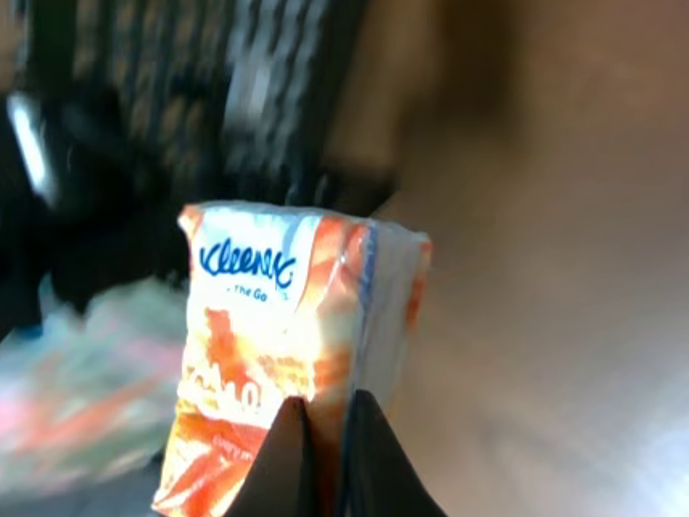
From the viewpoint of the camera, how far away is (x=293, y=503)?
0.061 meters

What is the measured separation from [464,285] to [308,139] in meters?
0.224

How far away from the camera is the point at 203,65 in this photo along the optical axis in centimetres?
40.6

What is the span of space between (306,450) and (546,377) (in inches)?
10.98

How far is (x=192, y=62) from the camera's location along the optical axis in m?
0.400

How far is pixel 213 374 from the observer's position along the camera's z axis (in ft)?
0.341

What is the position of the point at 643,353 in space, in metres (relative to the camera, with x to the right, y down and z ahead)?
(0.152, 0.048, 0.273)

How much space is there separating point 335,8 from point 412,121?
5.21 inches

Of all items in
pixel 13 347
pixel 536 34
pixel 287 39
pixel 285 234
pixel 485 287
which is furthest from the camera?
pixel 287 39

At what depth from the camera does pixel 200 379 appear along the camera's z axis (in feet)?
0.348

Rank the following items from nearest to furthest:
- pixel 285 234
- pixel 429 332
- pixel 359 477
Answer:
pixel 359 477 < pixel 285 234 < pixel 429 332

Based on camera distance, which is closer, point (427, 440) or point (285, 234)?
point (285, 234)

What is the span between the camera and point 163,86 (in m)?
0.396

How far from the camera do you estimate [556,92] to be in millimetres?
310

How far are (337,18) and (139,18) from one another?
0.173 metres

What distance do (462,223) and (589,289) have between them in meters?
0.101

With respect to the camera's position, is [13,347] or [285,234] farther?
[13,347]

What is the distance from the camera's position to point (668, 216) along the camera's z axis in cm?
26.2

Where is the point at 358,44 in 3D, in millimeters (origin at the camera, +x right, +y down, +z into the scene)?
(12, -194, 469)

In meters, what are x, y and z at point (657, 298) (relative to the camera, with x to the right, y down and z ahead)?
(0.155, 0.020, 0.267)

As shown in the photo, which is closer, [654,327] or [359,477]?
[359,477]

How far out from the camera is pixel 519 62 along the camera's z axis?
33.1 cm

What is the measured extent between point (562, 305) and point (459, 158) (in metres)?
0.125
